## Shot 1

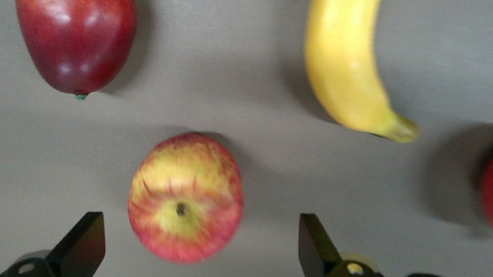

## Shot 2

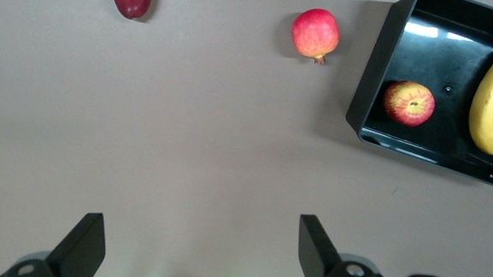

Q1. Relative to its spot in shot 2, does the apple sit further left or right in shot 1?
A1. left

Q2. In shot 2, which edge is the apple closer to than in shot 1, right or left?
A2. right

